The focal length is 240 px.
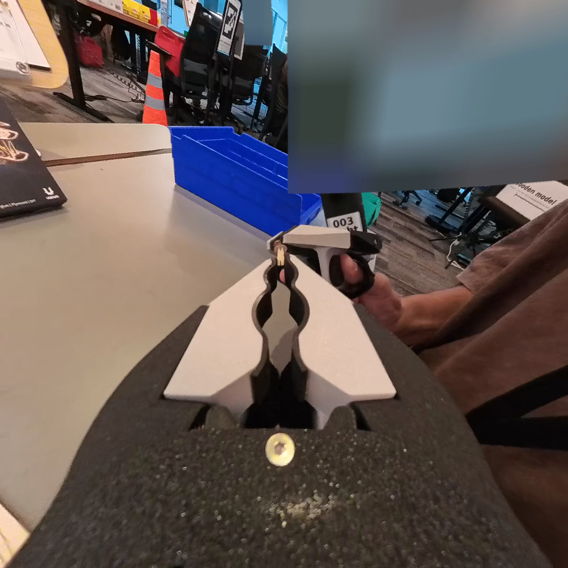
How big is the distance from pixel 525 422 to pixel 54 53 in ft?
2.33

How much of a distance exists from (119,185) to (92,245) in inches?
7.19

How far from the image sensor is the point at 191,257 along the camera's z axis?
1.159 ft

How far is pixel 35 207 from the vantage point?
303 millimetres

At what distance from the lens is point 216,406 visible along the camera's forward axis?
0.204 ft

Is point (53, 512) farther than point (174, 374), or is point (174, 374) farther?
point (174, 374)

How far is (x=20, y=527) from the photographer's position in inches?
5.41

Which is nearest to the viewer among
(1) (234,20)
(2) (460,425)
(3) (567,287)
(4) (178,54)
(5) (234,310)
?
(2) (460,425)

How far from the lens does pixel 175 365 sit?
7.2 cm

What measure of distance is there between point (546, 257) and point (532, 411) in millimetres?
148

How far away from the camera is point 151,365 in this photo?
0.07 metres

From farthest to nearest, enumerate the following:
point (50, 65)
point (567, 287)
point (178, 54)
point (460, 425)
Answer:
point (178, 54), point (50, 65), point (567, 287), point (460, 425)

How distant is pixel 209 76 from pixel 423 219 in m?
3.29

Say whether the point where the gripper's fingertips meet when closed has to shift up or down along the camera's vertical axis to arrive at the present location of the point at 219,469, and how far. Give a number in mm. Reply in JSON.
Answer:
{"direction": "down", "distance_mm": 51}

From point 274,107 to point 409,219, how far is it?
2315 millimetres

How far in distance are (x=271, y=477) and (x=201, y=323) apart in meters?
0.06

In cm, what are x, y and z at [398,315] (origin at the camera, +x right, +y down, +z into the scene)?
(13.1, 3.6, 27.3)

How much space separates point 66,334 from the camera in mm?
222

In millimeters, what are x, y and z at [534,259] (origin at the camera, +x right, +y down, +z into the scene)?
(250, -25, 239)

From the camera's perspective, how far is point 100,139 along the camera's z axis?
0.53m

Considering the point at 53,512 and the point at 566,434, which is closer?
the point at 53,512

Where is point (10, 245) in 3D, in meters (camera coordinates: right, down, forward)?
(-0.309, -0.043, 0.269)

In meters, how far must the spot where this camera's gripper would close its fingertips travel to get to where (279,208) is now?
0.30

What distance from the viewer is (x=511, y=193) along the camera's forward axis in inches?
19.43

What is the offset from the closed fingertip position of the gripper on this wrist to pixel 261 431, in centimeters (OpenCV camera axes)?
(-0.5, 4.7, -10.0)

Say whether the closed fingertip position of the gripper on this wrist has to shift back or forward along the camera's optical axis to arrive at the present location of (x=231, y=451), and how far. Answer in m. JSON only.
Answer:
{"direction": "back", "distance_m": 0.103}
